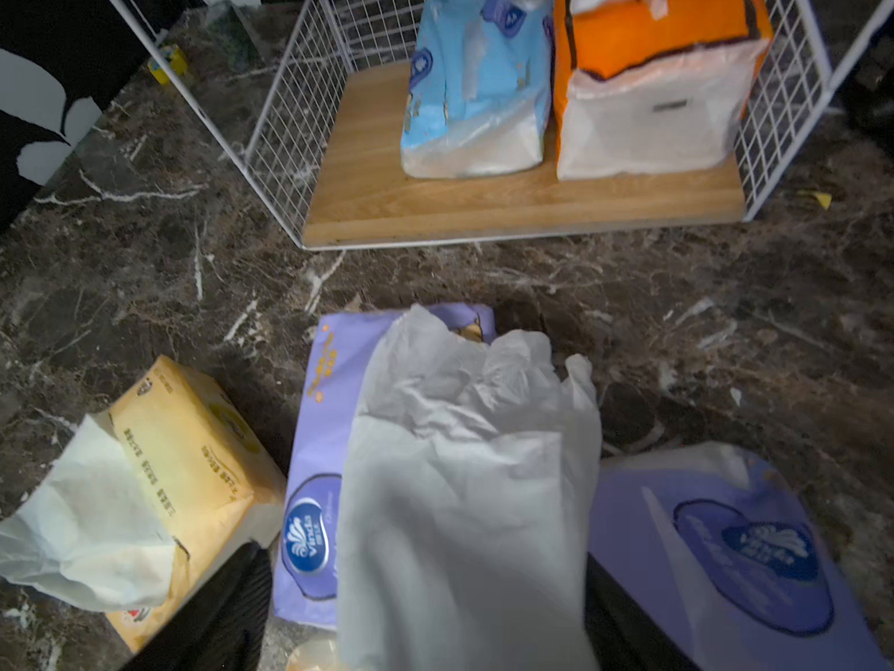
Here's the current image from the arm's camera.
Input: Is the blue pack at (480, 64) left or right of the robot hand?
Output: right
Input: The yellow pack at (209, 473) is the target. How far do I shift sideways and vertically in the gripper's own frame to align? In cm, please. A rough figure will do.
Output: 10 centimetres left, 6 centimetres down
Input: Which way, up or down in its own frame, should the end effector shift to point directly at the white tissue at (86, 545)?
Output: down
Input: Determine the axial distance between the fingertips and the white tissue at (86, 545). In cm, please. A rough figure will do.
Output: 7 centimetres
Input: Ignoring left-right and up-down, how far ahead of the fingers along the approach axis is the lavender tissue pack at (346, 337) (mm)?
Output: 114 millimetres
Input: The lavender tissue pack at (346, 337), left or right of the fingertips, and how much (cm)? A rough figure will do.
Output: 3 centimetres left
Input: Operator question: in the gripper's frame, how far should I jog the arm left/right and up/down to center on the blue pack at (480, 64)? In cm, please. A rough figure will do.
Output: 5 centimetres right, 12 centimetres up
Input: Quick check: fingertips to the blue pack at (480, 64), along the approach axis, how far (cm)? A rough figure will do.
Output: 24 centimetres
